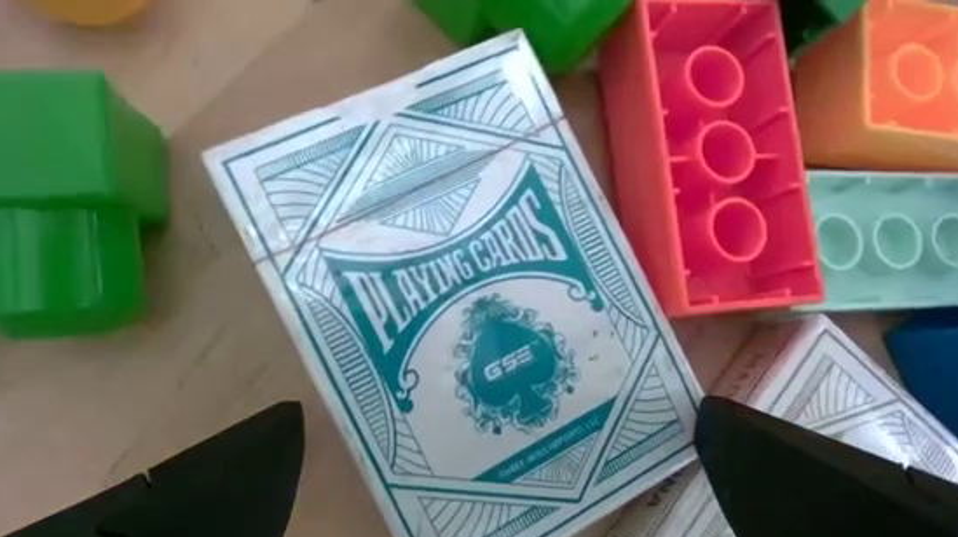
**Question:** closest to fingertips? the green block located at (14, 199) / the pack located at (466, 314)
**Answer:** pack

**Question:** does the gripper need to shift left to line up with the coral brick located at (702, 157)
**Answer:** No

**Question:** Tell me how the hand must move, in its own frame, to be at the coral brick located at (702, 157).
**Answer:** 1.7 inches right, 1.9 inches up and 0.8 inches forward

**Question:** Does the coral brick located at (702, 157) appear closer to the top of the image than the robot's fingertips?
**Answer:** Yes

